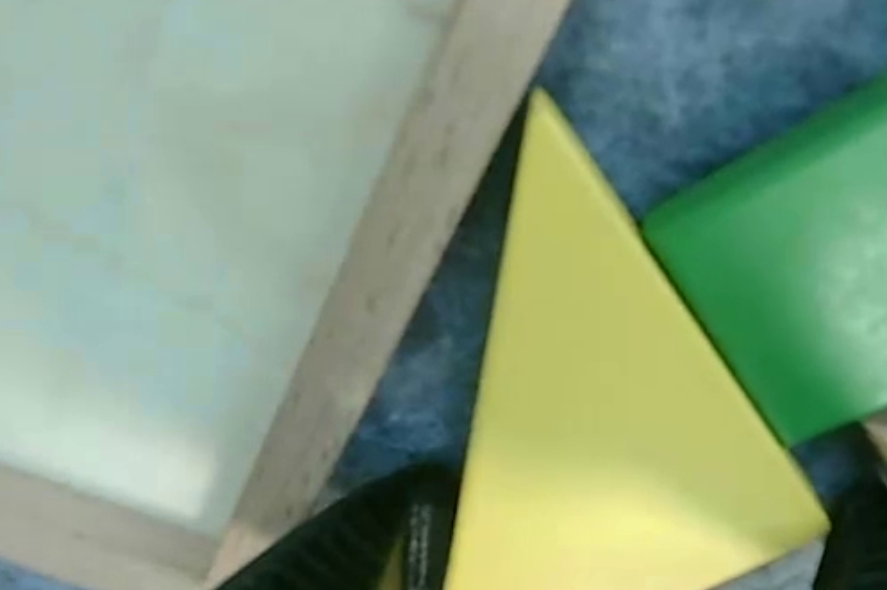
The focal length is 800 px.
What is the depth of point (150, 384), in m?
0.10
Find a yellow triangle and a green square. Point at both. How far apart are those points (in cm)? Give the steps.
Yellow triangle: at (627, 480), depth ≈ 10.0 cm
Green square: at (857, 264), depth ≈ 8.7 cm
Offset across the image ≈ 3.4 cm
Depth offset = 10.0 - 8.7 = 1.3 cm
Total distance = √(offset across the image² + depth offset²) = √(3.4² + 1.3²) = 3.6 cm
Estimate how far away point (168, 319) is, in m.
0.10
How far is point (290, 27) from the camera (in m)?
0.09
